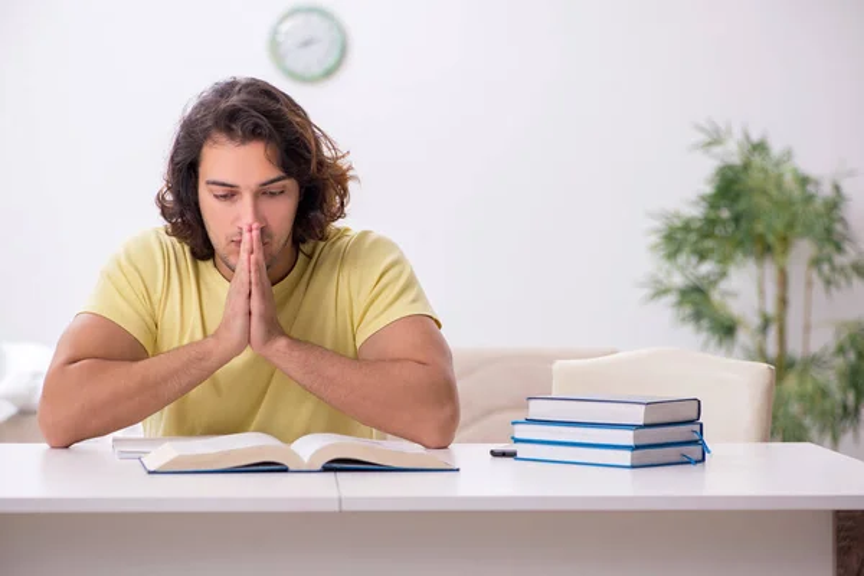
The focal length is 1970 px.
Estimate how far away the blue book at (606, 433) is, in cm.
311.7
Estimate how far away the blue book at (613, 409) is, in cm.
313.6
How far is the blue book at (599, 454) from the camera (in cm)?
310.9
